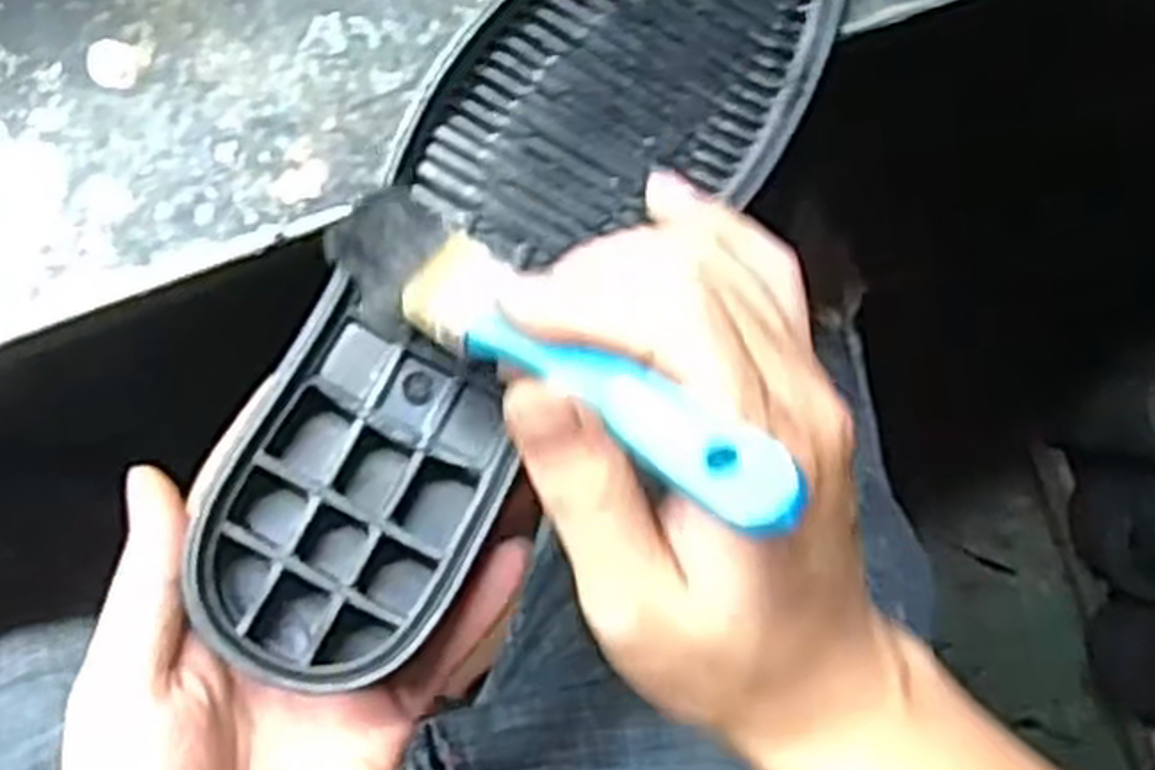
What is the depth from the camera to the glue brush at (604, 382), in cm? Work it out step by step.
Opposite edges: (337, 225), (793, 533)
True size across the view ~ 13.7 cm
Size in the image = sqrt((793 - 337)**2 + (533 - 225)**2) = 550 px
Focal length ~ 1240 px
Depth = focal length * true size / size in the image = 1240 * 13.7 / 550 = 30.9 cm
